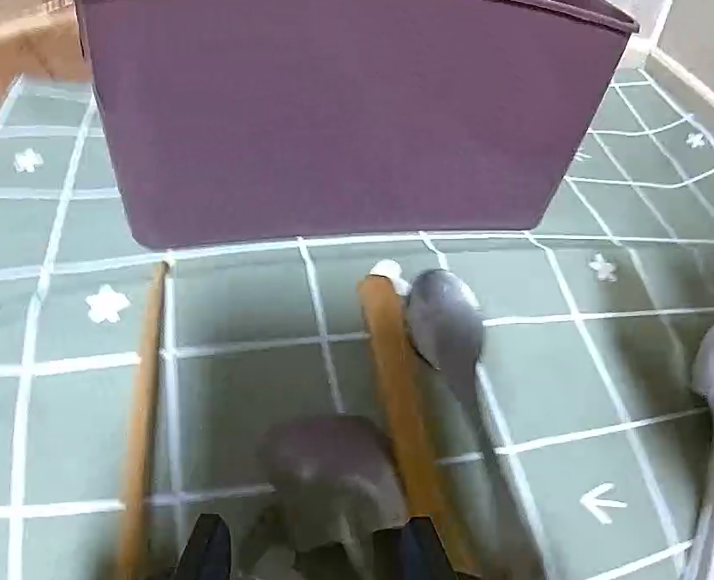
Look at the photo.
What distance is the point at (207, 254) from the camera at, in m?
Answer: approximately 0.190 metres
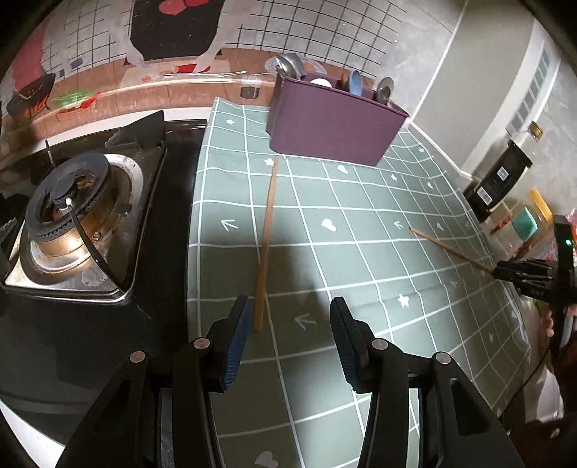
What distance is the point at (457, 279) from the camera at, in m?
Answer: approximately 0.223 metres
